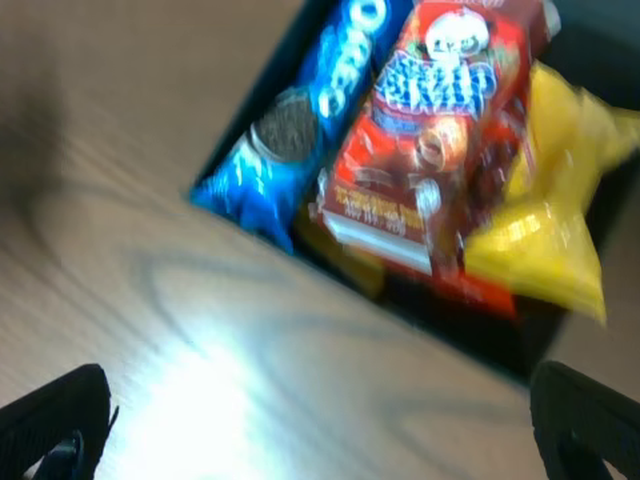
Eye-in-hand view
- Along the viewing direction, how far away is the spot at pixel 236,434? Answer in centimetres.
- In camera coordinates, the spot at pixel 236,434 has a depth of 28.4 centimetres.
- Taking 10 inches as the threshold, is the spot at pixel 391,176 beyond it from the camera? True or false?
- false
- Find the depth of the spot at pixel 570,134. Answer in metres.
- Seen from the camera, the spot at pixel 570,134 lies at a depth of 0.195 metres.
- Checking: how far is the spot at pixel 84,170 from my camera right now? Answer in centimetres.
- The distance from the camera to the spot at pixel 84,170 is 31.5 centimetres.
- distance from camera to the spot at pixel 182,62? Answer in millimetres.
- The spot at pixel 182,62 lies at roughly 319 millimetres from the camera.
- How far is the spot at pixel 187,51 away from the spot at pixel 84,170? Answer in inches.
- Straight-line distance, the spot at pixel 187,51 to the spot at pixel 84,170: 4.6 inches.
